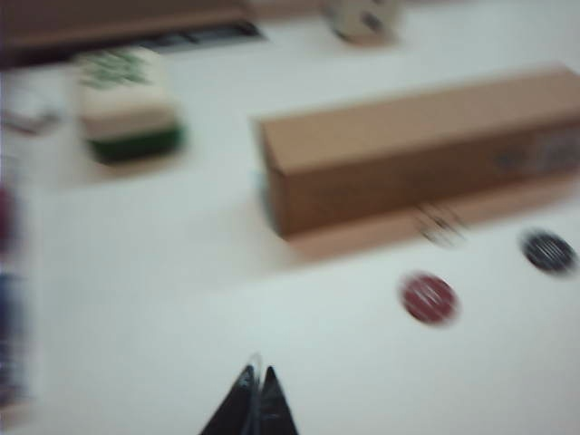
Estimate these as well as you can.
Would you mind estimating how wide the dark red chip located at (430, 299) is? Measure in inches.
Something like 1.6 inches.
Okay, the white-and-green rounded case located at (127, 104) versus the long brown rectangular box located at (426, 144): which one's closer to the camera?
The long brown rectangular box is nearer.
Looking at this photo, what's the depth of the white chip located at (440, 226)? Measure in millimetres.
Roughly 337 millimetres from the viewpoint.
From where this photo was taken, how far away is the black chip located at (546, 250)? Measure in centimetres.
Around 32.1 centimetres.
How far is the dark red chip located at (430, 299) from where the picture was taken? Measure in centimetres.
Approximately 29.3 centimetres.
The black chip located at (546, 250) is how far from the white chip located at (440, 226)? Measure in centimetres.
Somewhere around 8.0 centimetres.
